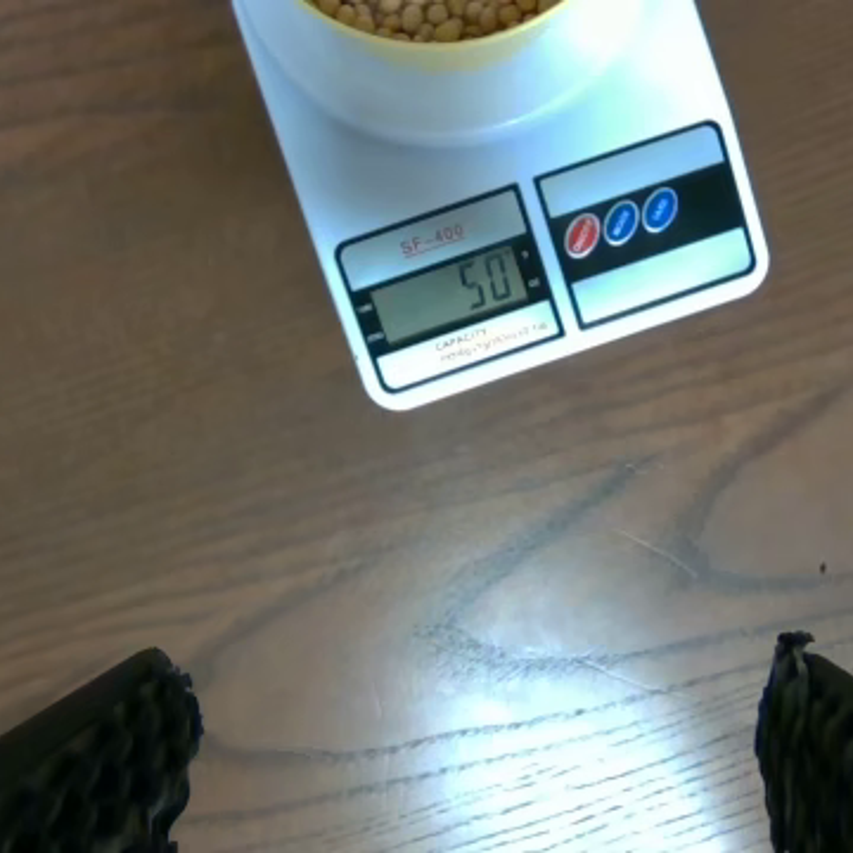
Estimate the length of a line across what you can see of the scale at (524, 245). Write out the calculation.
Actual size ≈ 15.0 cm
Opposite edges: (304, 212), (716, 75)
Size in the image = √((716 − 304)² + (212 − 75)²) = 434 px
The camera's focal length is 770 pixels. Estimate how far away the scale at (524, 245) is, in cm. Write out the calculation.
Distance from the camera = focal length × actual size / size in the image = 770 × 15.0 / 434 = 26.6 cm
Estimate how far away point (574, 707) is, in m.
0.293
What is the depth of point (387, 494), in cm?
29.0
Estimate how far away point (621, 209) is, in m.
0.268
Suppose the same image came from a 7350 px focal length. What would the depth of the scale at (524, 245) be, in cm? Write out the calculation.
Distance from the camera = focal length × actual size / size in the image = 7350 × 15.0 / 434 = 254.0 cm
